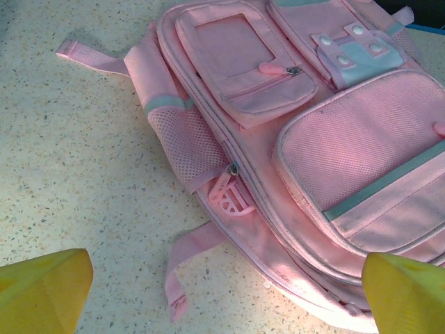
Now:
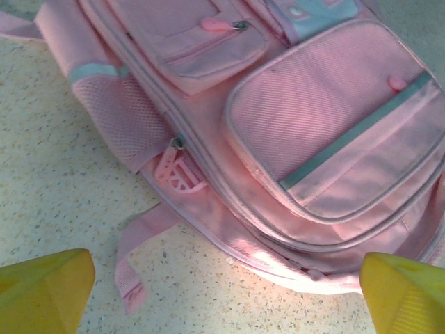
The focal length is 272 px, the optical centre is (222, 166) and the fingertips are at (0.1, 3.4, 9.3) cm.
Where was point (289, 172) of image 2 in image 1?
[333, 204]
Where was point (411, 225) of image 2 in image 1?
out of view
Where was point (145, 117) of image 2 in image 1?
[204, 144]
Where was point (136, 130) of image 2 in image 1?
[197, 155]
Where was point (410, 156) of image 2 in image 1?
out of view
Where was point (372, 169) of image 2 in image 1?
[416, 209]
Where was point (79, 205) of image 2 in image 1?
[138, 217]
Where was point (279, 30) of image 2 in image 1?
[327, 77]
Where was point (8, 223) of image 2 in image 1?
[79, 225]
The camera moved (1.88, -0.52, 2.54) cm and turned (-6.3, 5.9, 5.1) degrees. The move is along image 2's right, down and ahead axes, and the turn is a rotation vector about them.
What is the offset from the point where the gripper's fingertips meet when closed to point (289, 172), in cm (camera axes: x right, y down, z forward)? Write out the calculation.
Match in image 1: (333, 204)
Lens distortion: small, but the parallax is too slight for a reliable depth
Depth ≈ 21.4 cm
Right of the camera = (x - centre x) * depth / focal length = (289 - 222) * 21.4 / 272 = 5.3 cm
Down from the camera = (y - centre y) * depth / focal length = (172 - 166) * 21.4 / 272 = 0.5 cm
From the fingertips = (right, down, depth) - fingertips = (5.3, 0.5, 21.4) - (0.1, 3.4, 9.3) = (5.2, -2.9, 12.1) cm
Between the fingers? no
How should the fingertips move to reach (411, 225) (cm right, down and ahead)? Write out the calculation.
Match in image 1: out of view, so can't triangulate
Depth ≈ 25.1 cm
Right of the camera ≈ 17.7 cm
Down from the camera ≈ 5.5 cm
From the fingertips = (right, down, depth) - fingertips = (17.7, 5.5, 25.1) - (0.1, 3.4, 9.3) = (17.6, 2.1, 15.8) cm
Between the fingers? no
